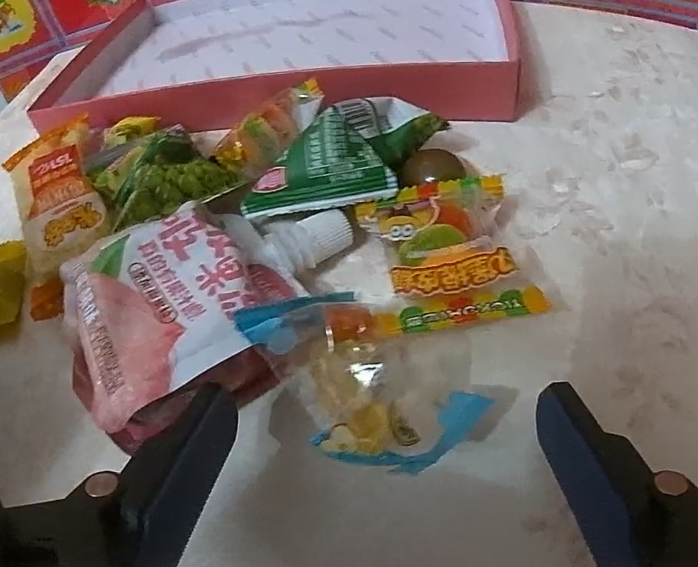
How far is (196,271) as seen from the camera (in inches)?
5.34

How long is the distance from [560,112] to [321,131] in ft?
0.399

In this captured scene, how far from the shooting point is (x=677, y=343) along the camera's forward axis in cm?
12.4

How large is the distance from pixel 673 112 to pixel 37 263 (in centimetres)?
29.8

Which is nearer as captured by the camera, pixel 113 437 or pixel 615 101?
pixel 113 437

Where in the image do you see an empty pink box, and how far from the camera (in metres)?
(311,33), 0.271 metres

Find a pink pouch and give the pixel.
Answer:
(165, 308)

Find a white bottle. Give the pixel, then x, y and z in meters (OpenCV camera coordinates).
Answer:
(311, 236), at (-0.013, -0.016, 0.155)

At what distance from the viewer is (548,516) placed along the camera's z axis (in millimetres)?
105

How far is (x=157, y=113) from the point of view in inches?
8.47

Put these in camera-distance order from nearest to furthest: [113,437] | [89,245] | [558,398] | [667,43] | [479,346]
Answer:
[558,398], [113,437], [479,346], [89,245], [667,43]

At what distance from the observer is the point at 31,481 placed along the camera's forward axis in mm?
129

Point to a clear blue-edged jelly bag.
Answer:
(379, 392)

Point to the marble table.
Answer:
(693, 247)

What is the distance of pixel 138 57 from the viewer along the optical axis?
301mm

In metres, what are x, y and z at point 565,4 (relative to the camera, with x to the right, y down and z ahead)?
(0.158, -0.209, 0.278)

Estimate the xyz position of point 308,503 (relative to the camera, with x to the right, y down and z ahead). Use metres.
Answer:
(-0.012, 0.060, 0.118)

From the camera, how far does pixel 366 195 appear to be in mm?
154

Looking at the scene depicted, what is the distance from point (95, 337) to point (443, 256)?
102mm

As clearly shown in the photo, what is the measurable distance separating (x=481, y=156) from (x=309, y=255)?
0.086m

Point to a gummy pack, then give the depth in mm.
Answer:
(448, 247), 133 mm

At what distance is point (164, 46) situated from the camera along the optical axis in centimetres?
30.3

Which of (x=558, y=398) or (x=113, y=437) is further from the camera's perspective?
(x=113, y=437)
